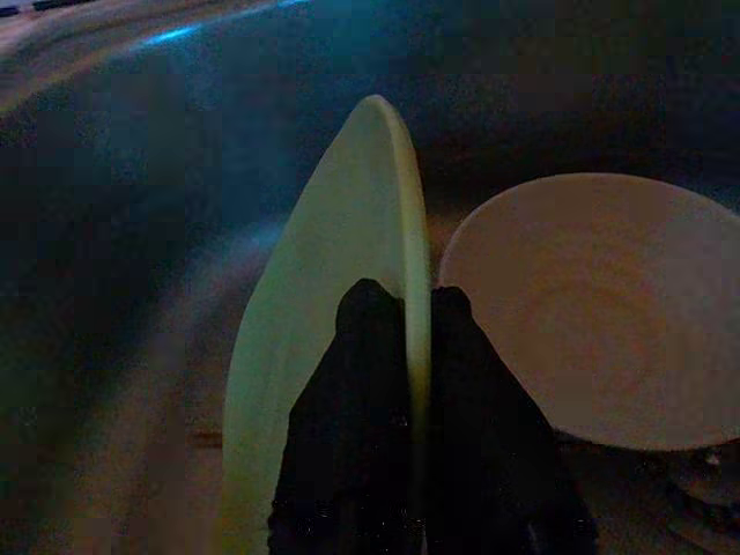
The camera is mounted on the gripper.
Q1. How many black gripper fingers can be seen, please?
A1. There are two black gripper fingers.

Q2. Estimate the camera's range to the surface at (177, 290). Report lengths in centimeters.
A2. 32.8 centimeters.

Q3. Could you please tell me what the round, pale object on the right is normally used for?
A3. Holding or serving food.

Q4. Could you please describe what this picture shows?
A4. In a dim, dark metal basin that looks like a sink, a black two-fingered gripper holds a pale greenish dish by its edge, with another round, pale dish to the right.

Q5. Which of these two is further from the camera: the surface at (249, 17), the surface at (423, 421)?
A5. The surface at (249, 17).

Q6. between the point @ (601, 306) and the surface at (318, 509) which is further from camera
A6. The point @ (601, 306).

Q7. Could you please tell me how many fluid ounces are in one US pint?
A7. 16 US fluid ounces.

